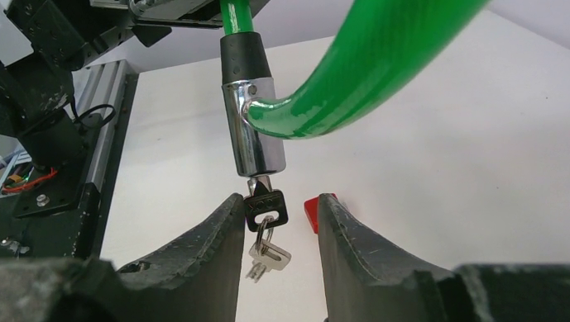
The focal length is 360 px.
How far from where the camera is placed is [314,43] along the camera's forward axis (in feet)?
2.223

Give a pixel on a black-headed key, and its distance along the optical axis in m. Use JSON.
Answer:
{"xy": [265, 209], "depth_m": 0.141}

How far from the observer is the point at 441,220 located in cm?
34.2

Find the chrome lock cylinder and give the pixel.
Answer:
(250, 131)

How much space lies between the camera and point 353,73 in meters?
0.062

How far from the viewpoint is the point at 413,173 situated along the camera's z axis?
393 mm

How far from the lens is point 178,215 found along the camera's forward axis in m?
0.381

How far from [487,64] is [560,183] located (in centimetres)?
26.2

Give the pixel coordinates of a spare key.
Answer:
[267,254]

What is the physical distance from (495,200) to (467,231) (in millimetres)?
54

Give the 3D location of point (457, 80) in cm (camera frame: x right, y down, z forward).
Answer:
(25.6, -12.0, 52.8)

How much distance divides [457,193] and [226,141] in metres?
0.282

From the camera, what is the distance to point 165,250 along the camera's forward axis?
88mm

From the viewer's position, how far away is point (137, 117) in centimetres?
54.0

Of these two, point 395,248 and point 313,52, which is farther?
point 313,52

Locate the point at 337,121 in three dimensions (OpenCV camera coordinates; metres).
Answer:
(0.012, -0.009, 0.080)

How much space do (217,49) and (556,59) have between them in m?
0.592

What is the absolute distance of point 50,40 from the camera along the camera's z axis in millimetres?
267

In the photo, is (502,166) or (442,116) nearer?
(502,166)

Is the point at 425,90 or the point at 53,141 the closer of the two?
the point at 53,141
